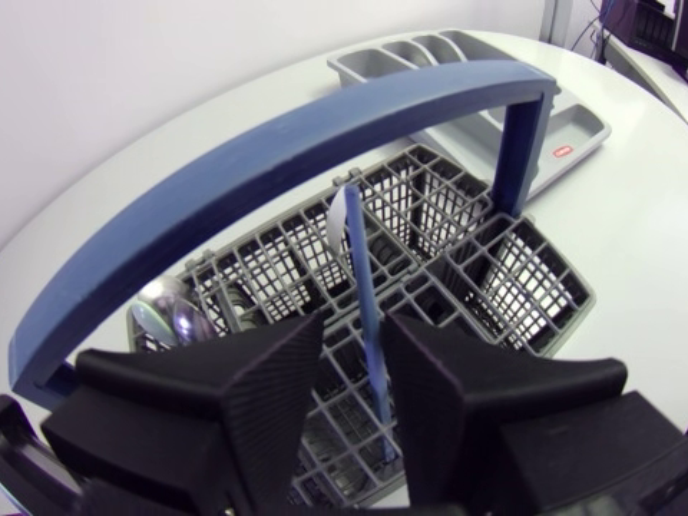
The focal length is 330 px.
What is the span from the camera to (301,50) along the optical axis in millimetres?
565

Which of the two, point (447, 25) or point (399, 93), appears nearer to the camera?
point (399, 93)

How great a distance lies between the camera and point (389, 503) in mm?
185

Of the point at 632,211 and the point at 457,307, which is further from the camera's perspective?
the point at 632,211

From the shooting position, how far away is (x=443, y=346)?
6.7 cm

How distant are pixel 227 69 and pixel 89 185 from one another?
340 millimetres

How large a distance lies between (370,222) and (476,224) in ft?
0.19

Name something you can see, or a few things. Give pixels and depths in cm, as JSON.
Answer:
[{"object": "spoon", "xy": [159, 318], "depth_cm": 12.8}]

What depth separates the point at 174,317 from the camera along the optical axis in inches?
5.13

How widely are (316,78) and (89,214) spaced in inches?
17.85

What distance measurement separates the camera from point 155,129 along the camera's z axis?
50.3cm

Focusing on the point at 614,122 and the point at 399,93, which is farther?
the point at 614,122

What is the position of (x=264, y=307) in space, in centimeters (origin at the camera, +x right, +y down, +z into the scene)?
(-3.8, 2.4, 15.1)

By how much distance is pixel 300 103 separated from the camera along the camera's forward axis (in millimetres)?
465

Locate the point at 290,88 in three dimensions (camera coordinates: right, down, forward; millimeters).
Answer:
(-96, -291, 501)

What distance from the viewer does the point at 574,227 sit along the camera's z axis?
28.5 cm

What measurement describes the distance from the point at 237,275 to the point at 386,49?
18.76 inches

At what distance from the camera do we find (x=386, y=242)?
168mm
